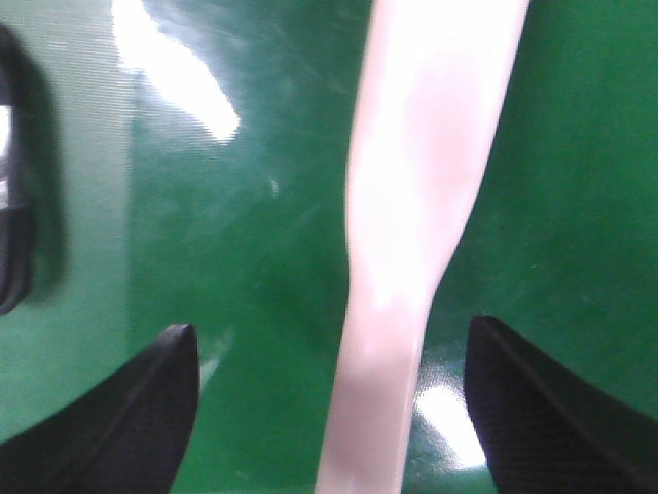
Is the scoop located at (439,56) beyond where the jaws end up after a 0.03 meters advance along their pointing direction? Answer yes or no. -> Yes.
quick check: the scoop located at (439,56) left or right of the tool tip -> Right.
